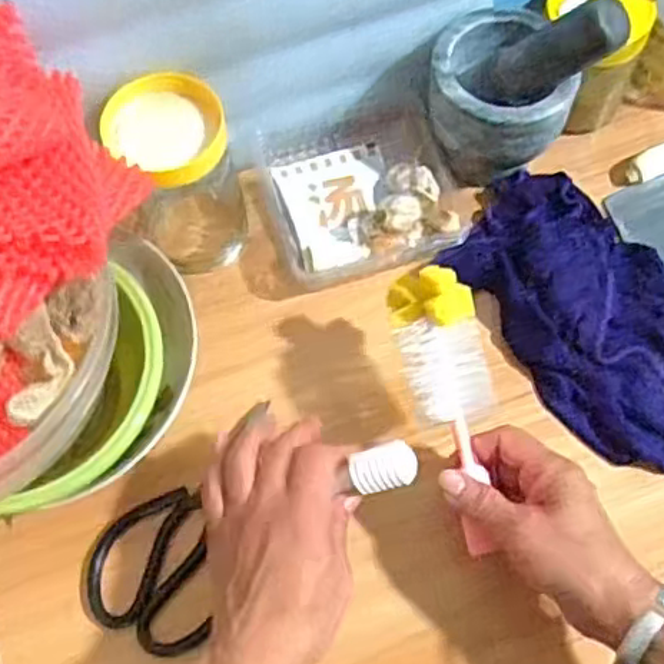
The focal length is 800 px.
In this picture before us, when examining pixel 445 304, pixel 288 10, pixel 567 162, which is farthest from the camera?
pixel 567 162

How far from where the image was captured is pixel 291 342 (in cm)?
60.7

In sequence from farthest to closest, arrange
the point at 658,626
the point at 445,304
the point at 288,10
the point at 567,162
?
1. the point at 567,162
2. the point at 288,10
3. the point at 445,304
4. the point at 658,626

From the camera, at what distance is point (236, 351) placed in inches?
23.71

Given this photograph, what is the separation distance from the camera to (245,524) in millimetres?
453

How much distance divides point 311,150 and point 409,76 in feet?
0.315

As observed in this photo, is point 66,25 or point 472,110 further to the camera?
point 472,110

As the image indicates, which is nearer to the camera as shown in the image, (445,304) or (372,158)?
(445,304)

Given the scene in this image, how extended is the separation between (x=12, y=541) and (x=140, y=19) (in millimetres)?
369

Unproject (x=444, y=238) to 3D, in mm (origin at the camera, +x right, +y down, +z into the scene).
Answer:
(86, -72, 618)

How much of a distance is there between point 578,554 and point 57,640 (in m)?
0.349

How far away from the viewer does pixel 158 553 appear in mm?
545

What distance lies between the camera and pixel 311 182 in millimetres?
641

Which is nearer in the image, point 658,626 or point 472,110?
point 658,626

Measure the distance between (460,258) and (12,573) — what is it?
0.409m

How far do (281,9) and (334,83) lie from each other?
6.8 centimetres

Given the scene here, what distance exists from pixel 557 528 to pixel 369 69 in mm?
380

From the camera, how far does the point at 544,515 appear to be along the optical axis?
0.446 metres

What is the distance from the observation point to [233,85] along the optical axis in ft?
2.004

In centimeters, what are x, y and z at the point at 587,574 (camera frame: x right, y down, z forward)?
(13.9, 13.2, 42.9)

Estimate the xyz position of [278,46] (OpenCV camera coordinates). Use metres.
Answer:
(-0.040, -0.214, 0.610)

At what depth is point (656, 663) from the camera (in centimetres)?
41.1

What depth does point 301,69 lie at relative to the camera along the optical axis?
622 millimetres
